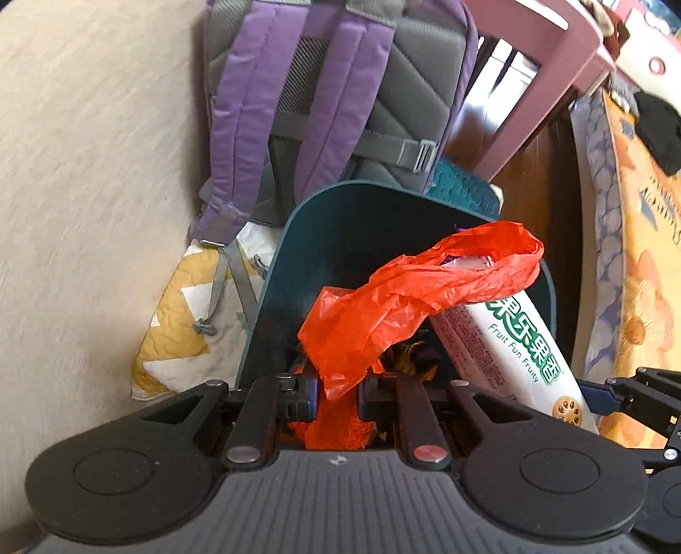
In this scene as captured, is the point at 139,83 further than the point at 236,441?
Yes

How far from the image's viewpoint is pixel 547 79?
0.378 m

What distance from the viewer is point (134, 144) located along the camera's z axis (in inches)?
11.46

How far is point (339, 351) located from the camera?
112mm

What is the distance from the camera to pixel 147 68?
0.794 ft

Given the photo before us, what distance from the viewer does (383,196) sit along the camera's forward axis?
0.797 feet

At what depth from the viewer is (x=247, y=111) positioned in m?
0.284

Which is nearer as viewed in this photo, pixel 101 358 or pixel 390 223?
pixel 390 223

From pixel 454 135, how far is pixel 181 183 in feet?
3.540

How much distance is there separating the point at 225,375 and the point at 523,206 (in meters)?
1.158

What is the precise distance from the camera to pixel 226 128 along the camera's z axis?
0.985ft

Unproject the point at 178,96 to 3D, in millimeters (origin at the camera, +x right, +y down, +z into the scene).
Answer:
(-202, -238, 318)

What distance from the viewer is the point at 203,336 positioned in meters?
0.466

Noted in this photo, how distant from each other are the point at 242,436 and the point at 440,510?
1.78 inches

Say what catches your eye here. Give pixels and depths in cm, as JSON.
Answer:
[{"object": "orange plastic bag", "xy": [408, 293], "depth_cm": 11.4}]

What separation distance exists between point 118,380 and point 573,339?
1333mm

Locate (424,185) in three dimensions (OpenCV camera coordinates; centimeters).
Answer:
(11.4, -12.8, 39.1)

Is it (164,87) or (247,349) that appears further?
(164,87)
